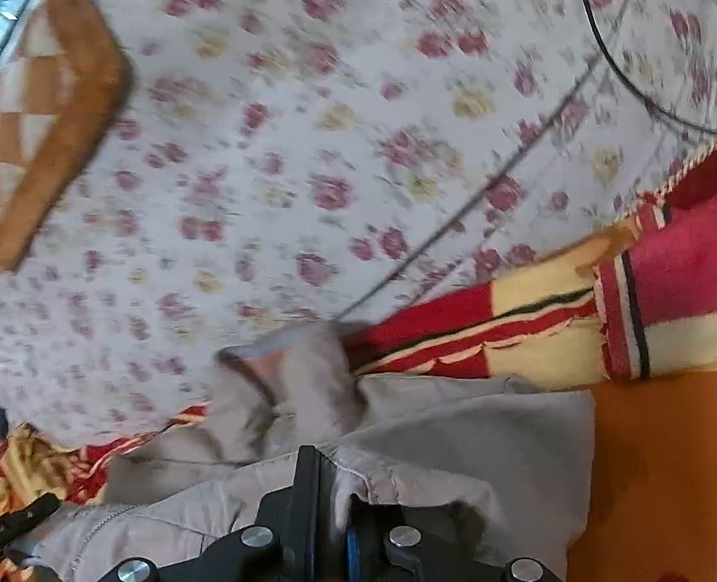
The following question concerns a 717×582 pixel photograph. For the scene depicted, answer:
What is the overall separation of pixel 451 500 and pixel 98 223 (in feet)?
1.448

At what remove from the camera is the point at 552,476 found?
0.416 feet

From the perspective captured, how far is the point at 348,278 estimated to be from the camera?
30.1cm

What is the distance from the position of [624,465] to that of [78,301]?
21.91 inches

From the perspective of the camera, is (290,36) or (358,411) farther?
(290,36)

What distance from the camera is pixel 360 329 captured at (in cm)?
31.7

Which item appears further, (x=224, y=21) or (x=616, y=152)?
(x=224, y=21)

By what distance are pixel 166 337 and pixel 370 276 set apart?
227 mm

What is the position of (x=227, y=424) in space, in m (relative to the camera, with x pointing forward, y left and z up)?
(0.307, 0.109, -0.111)

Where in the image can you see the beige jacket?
(480, 442)

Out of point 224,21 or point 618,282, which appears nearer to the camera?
point 618,282

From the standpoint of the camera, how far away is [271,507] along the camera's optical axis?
3.37 inches

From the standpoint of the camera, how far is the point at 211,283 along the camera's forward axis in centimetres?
33.9

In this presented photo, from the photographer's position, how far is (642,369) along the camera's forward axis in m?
0.167

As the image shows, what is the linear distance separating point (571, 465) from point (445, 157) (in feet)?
0.666

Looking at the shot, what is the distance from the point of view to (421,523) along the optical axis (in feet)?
0.286

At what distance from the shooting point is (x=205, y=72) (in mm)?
296

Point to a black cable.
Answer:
[625, 80]

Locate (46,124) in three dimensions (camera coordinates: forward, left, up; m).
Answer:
(0.305, 0.325, 0.199)
